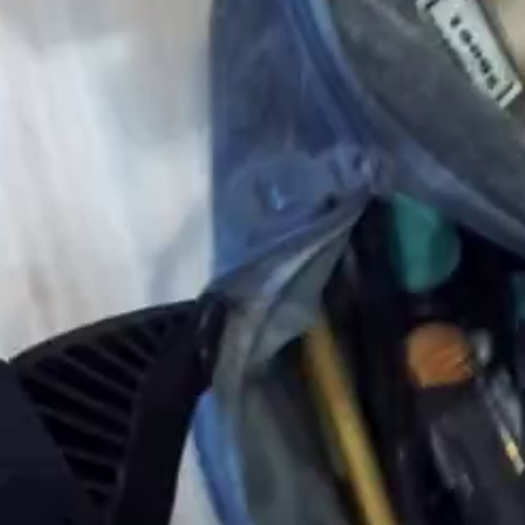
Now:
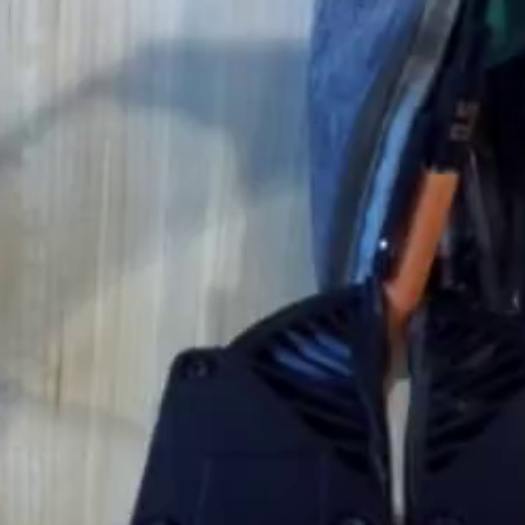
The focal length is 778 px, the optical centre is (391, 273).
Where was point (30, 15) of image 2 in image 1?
[30, 322]
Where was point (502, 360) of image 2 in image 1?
on the gripper
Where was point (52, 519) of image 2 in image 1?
out of view
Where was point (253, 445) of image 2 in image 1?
on the gripper
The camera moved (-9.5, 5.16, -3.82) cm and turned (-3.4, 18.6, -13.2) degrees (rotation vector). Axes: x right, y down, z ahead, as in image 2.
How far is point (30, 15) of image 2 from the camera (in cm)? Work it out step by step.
Match in image 1: (30, 322)
Lens distortion: small
Corrected for the turn = (30, 322) rotated by (3.4, -18.6, 13.2) degrees = (-342, 143)
Shift in x = -342 - 30 = -372 px
Pixels from centre = -342 - 391 = -733 px
Depth = (focal length × move right - pixels from centre × move ahead) / shift = (778 × (-9.5) - (-733) × (-3.82)) / (-372) = (-7391 - 2800.06) / (-372) = -10191.06 / (-372) = 27.4 cm
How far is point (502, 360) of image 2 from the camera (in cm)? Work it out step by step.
Match in image 1: it moves with the camera, so can't triangulate
Depth ≈ 15.0 cm
